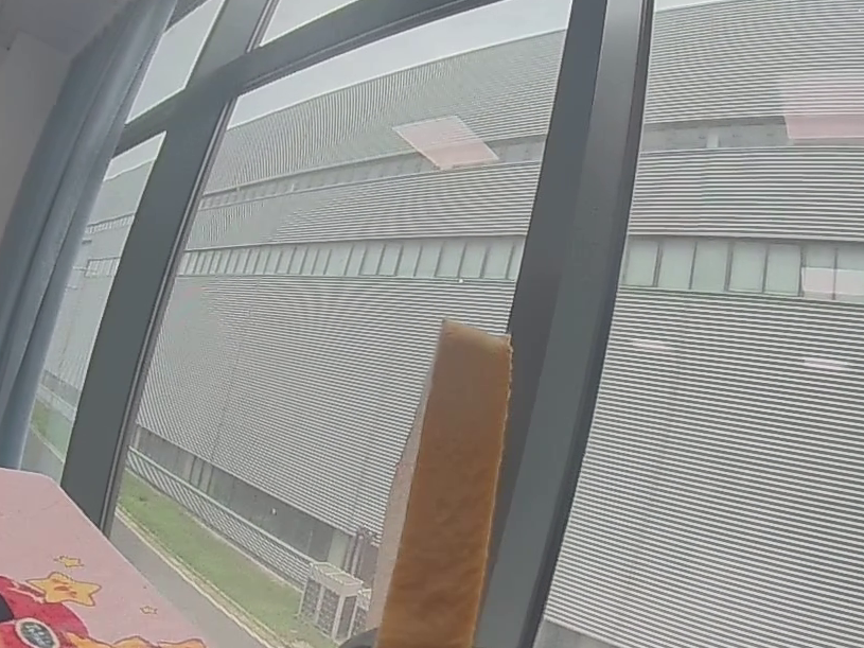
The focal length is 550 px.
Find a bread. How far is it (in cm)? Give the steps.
Location: (442, 545)
Edges: (390, 573), (483, 593)
Span in pixels = √((483 - 390)² + (593 - 573)²) = 95 px
Real span ≈ 1.4 cm
Depth = focal length · real span / span in pixels = 550 · 1.4 / 95 = 8.1 cm
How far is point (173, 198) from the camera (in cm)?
171.5
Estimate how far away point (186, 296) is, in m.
1.621
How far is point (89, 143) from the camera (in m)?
2.069
